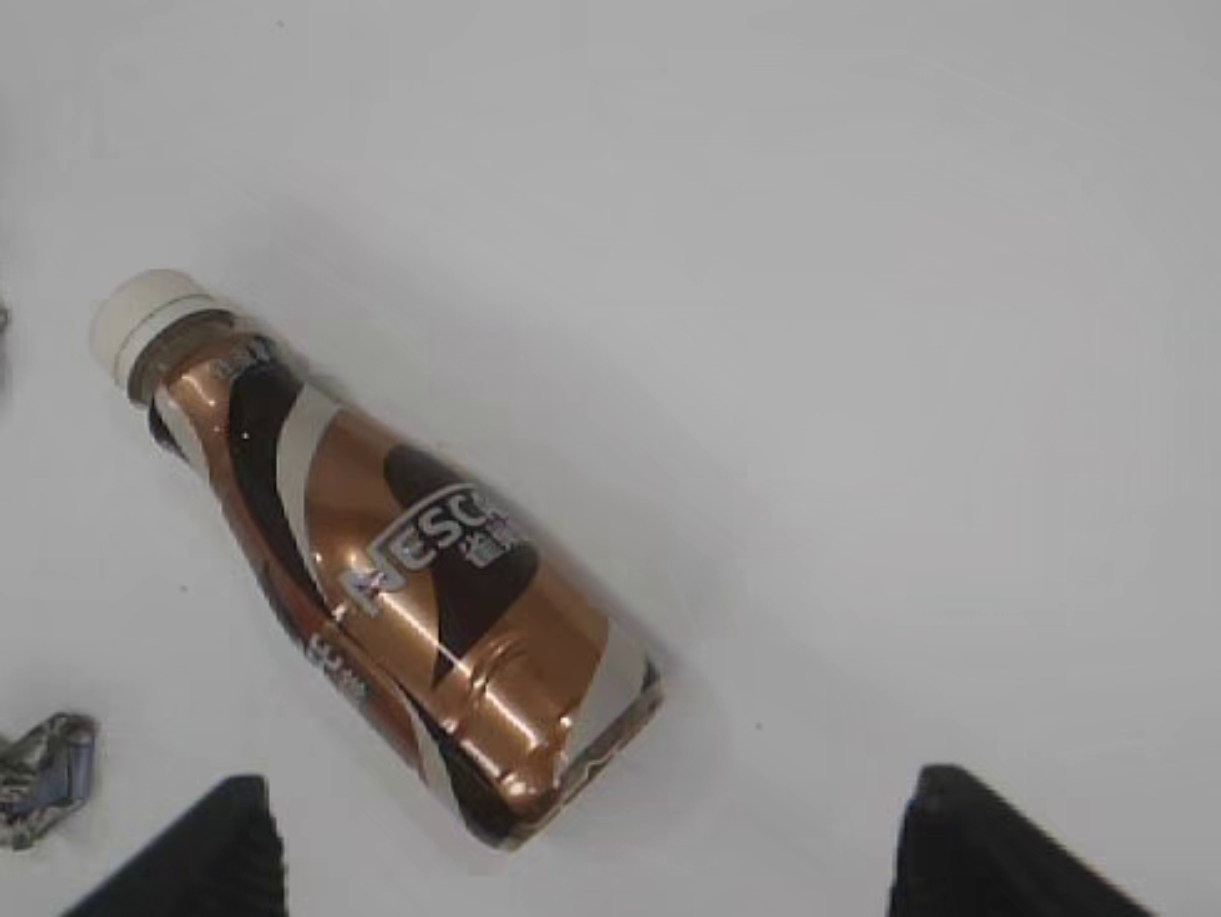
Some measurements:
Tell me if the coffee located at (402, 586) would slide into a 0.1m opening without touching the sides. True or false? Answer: true
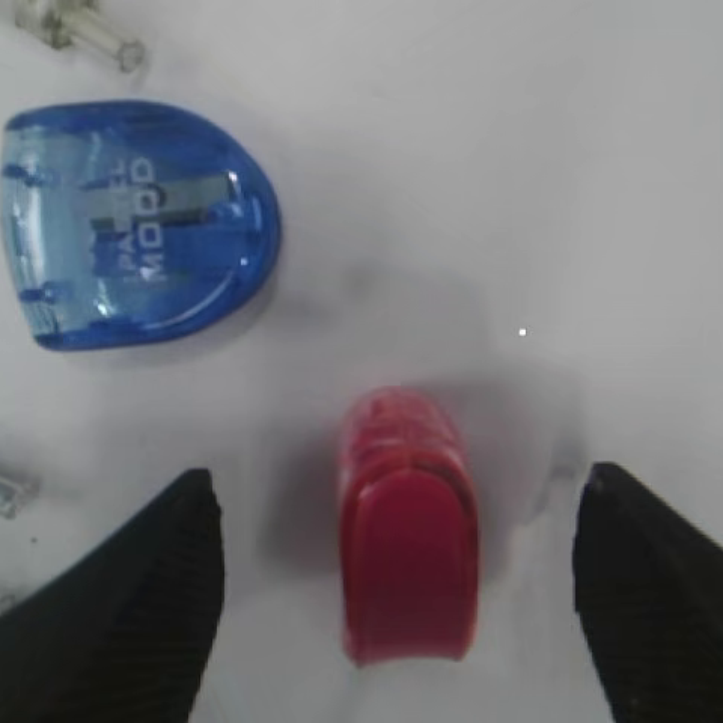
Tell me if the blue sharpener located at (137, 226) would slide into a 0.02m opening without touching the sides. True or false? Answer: false
